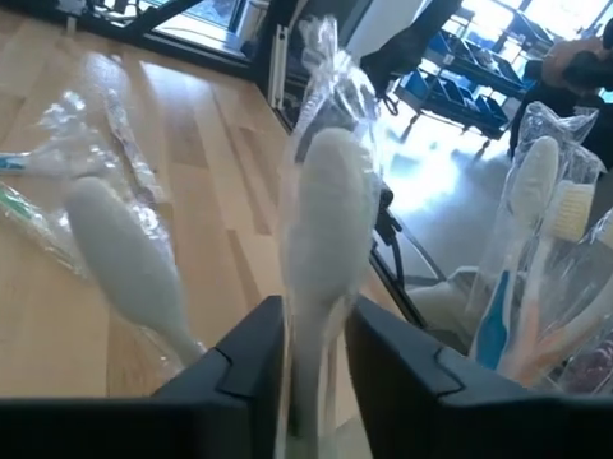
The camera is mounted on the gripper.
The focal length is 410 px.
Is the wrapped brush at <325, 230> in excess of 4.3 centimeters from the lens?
Yes
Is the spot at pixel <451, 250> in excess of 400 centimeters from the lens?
No
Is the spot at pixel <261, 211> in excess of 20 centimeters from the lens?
Yes
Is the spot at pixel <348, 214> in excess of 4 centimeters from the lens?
Yes
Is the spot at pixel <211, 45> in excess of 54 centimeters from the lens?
Yes
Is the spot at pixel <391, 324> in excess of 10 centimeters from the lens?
No
